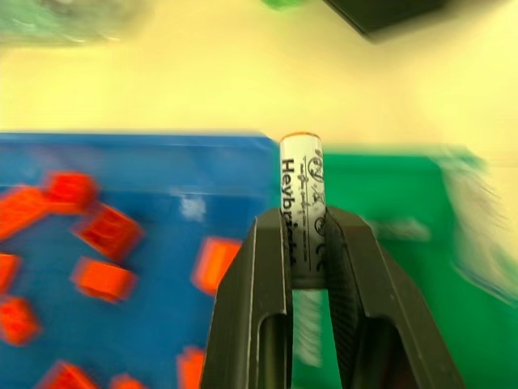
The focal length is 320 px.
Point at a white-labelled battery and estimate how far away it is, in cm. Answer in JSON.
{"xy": [303, 194], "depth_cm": 9.1}
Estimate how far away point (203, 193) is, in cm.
24.9
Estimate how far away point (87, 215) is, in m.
0.25
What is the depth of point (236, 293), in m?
0.06
